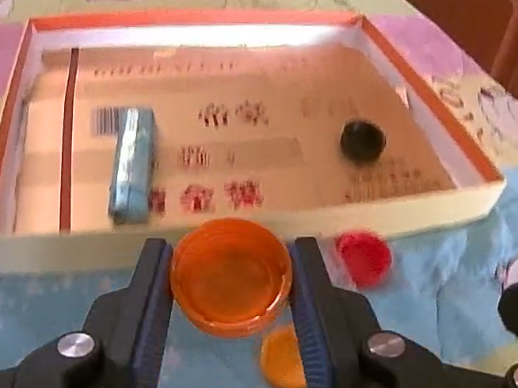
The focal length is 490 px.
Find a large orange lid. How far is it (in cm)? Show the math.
Location: (229, 286)
Endpoints: (230, 218), (230, 338)
Size in the image = 338 − 218 = 120 px
Real size ≈ 3.0 cm
Depth = focal length × real size ÷ size in the image = 490 × 3.0 ÷ 120 = 12.2 cm
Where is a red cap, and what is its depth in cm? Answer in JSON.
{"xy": [363, 256], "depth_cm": 24.5}
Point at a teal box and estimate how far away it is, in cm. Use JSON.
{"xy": [132, 165], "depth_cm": 27.2}
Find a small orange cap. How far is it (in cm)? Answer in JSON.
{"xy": [282, 356], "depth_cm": 19.6}
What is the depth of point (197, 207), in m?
0.27
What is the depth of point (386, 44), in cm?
40.1
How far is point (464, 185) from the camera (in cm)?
30.5
